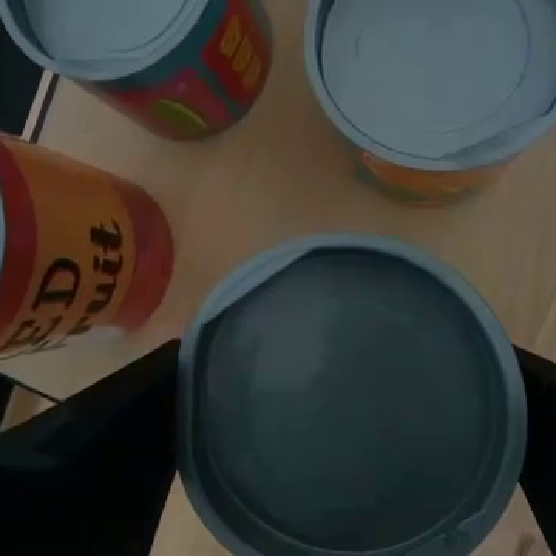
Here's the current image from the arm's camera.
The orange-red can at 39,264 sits 4.3 in from the camera.
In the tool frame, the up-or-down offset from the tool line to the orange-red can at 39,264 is 0.9 in up.
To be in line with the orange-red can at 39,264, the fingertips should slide 2.7 in left.
